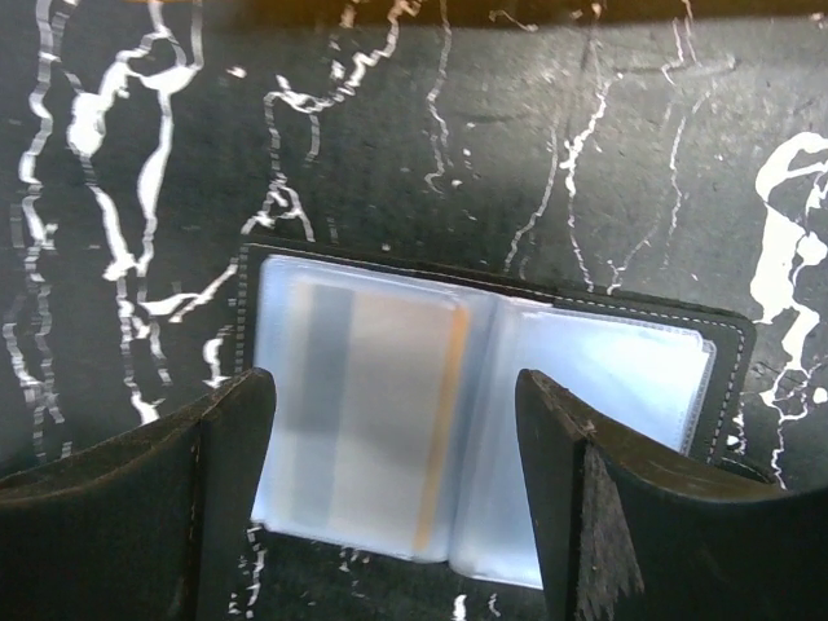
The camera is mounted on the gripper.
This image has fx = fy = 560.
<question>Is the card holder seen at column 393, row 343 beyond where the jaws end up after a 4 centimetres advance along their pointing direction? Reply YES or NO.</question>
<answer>NO.</answer>
